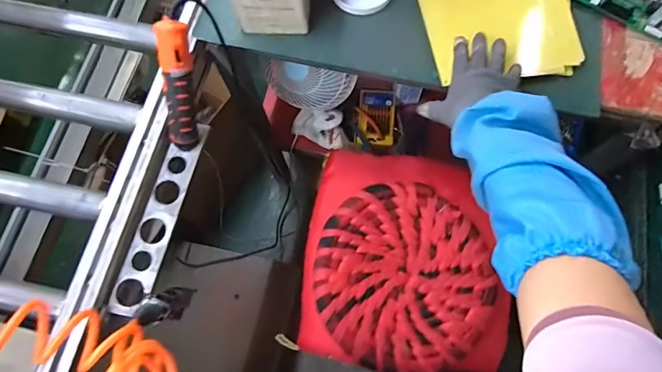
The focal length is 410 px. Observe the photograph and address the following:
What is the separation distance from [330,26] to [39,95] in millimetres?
489

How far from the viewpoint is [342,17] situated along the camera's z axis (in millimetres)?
655

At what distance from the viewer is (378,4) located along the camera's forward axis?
2.127 ft

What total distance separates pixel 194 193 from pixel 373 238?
57.1 centimetres

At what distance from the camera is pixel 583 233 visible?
304 millimetres

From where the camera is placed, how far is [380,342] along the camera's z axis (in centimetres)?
65.7

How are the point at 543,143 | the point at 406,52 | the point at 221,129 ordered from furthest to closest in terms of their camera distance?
the point at 221,129 > the point at 406,52 > the point at 543,143

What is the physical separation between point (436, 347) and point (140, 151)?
548mm

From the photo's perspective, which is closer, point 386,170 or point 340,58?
point 340,58

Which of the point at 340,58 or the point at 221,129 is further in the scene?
the point at 221,129

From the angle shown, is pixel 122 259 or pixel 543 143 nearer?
pixel 543 143

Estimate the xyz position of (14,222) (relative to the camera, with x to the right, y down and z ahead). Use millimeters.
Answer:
(-630, 74, 849)

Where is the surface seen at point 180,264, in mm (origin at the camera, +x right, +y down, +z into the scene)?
(-420, 221, 1172)

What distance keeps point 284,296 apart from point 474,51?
83.9cm

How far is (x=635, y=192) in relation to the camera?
757mm

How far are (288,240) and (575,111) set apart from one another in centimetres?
89.7

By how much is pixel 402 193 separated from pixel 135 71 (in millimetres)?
668

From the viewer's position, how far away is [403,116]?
1.021 metres

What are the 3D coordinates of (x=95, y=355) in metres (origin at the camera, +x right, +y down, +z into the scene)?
(-0.230, 0.167, 0.413)

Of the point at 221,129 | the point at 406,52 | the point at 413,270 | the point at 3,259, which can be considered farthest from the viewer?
the point at 221,129

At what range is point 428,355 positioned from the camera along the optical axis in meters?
0.647

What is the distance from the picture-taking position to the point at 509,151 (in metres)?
0.397

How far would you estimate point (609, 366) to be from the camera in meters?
0.217
